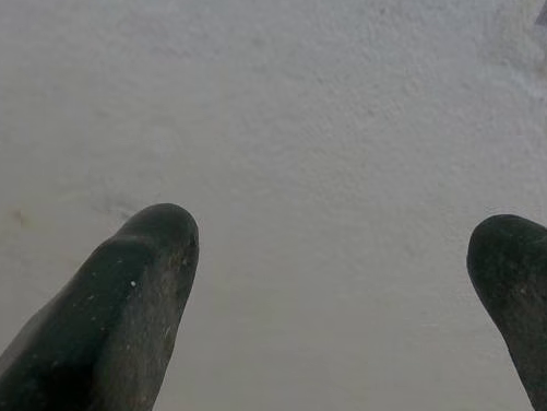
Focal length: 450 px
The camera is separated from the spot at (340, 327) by 31 cm.
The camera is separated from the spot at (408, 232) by 25 cm.
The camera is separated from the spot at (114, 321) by 6 cm.
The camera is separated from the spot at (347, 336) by 31 cm.
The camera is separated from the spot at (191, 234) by 10 cm.
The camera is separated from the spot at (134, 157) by 25 cm.
